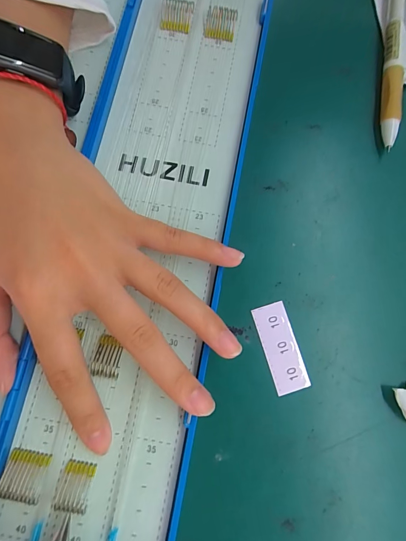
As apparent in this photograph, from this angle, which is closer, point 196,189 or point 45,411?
point 45,411

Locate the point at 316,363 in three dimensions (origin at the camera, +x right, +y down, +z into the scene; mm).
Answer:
(60, 49, 179)

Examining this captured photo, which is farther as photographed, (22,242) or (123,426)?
(123,426)

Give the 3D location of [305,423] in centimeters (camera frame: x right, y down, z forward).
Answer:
(5.3, 7.8, 17.3)

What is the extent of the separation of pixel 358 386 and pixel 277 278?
0.070 meters

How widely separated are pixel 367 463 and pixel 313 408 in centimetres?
3.5

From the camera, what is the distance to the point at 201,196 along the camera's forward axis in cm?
19.1

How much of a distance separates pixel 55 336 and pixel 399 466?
0.576ft

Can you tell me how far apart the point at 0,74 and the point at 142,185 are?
0.082 m

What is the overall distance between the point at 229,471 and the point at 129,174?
16.7 cm

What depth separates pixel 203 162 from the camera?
195 mm

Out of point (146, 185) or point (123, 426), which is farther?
point (146, 185)

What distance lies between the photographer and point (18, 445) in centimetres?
16.4

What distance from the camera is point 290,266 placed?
0.620 feet

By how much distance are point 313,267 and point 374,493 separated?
0.377 ft

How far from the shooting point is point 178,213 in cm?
19.0

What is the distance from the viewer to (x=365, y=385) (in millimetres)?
177

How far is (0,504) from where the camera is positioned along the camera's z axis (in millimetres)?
159

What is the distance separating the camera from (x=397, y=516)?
0.164 meters

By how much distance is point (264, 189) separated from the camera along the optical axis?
0.197m

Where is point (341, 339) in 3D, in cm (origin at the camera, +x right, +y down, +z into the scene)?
(7.5, 3.7, 18.2)
